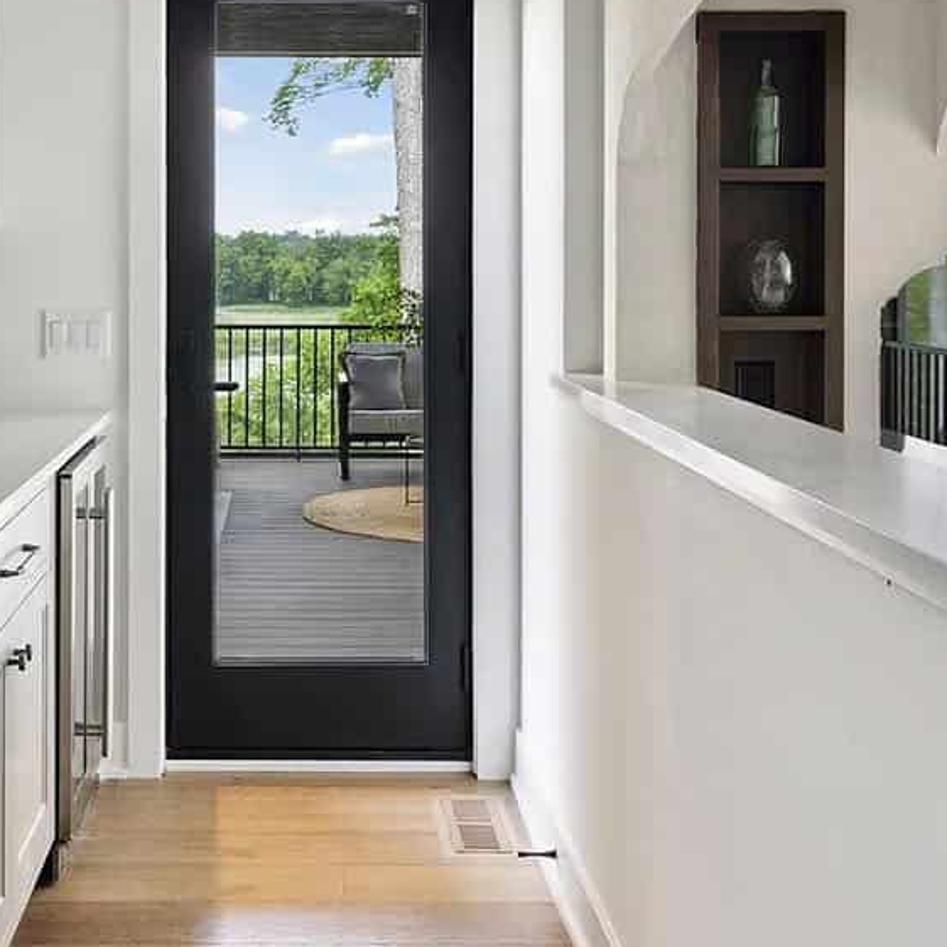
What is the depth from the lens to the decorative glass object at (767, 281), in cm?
274.8
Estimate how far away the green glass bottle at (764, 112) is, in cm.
272.1
